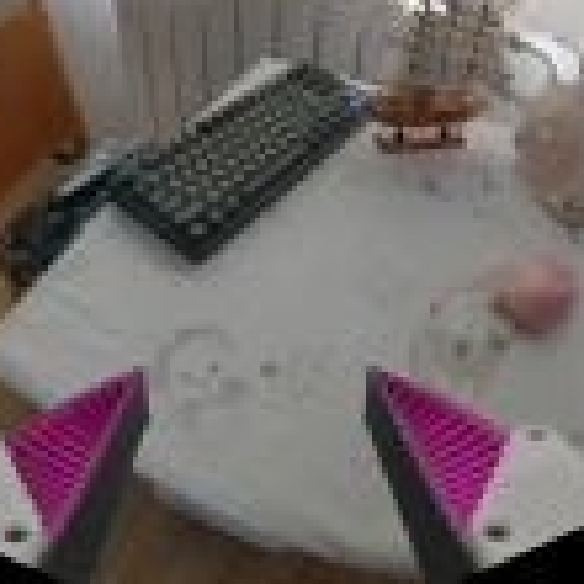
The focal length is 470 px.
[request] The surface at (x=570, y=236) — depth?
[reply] About 0.504 meters.
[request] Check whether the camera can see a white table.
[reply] Yes.
